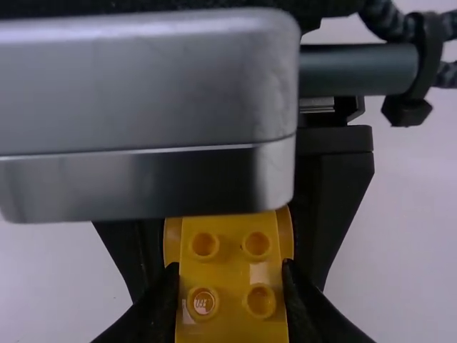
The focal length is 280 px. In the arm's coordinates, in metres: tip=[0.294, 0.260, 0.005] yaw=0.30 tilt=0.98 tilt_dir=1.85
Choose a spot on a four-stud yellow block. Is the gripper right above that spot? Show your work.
Four-stud yellow block: at (232, 274)
Going straight down, the gripper lands at: (231, 277)
Offset right in the picture ≈ 0.001 m
Offset up in the picture ≈ -0.001 m
Picture right, in the arm's axes = (cos(yaw), sin(yaw)) = (cos(0.30), sin(0.30)) = (0.955, 0.296)
Picture up, in the arm's axes = (-sin(yaw), cos(yaw)) = (-0.296, 0.955)
Move = offset right · picture right + offset up · picture up = 0.001 · (0.955, 0.296) + (-0.001) · (-0.296, 0.955) = (0.001, -0.001) m
Goal = tip + move = (0.294, 0.260) + (0.001, -0.001) = (0.295, 0.259) m
Length of the move = √(0.001² + (-0.001)²) = 0.001 m
Lined up (within 0.02 m)? 0.001 < 0.02, so yes
